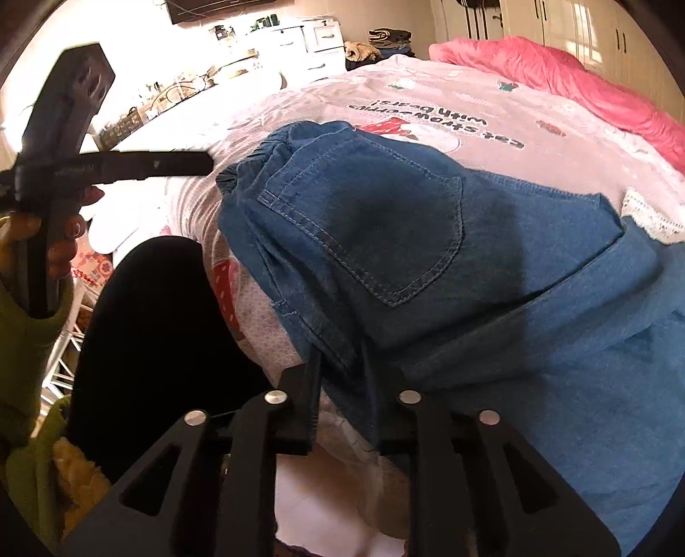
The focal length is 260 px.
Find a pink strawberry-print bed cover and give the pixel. (428, 90)
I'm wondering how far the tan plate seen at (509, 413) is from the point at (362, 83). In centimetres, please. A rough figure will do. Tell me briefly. This image doesn't seem to have a tan plate in it.
